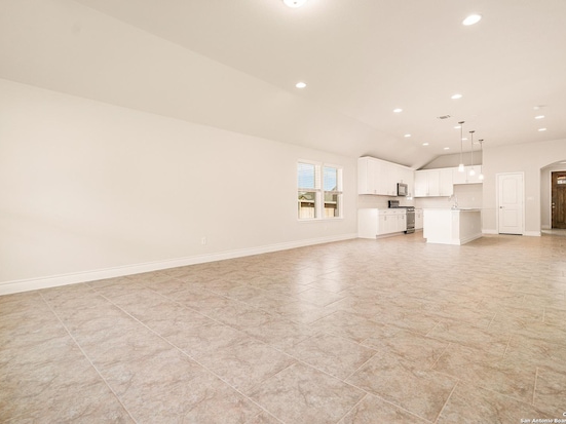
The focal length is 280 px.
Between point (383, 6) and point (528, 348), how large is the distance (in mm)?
3277

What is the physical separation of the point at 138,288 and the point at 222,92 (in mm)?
3359

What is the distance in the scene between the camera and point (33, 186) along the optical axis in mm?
3610

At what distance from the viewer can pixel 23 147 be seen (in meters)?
3.55

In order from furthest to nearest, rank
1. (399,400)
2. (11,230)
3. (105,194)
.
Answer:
(105,194) → (11,230) → (399,400)

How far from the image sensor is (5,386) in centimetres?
164

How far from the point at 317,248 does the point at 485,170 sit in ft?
25.2

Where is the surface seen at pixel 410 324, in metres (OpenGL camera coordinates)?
(1.11, -0.98, -2.48)

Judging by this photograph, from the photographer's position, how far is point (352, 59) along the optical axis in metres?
3.96

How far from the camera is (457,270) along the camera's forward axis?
452cm

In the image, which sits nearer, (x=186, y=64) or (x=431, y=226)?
(x=186, y=64)

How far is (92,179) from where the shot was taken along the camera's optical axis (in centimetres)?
407

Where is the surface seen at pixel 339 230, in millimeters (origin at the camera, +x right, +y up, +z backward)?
(1755, -578, -8836)

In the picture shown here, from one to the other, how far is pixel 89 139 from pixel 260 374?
13.5ft

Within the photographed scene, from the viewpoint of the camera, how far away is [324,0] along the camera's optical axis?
9.15 ft

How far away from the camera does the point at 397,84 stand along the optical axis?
4.87 m

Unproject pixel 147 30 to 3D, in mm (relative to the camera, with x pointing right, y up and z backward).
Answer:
(-1609, 2152, -3283)

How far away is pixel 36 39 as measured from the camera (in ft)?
10.3

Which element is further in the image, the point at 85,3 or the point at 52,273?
the point at 52,273

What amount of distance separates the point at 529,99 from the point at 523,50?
2477mm

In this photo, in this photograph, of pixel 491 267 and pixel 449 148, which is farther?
pixel 449 148

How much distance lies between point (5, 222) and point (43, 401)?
304 cm

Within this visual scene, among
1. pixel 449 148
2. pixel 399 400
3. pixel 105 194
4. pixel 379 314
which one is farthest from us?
pixel 449 148
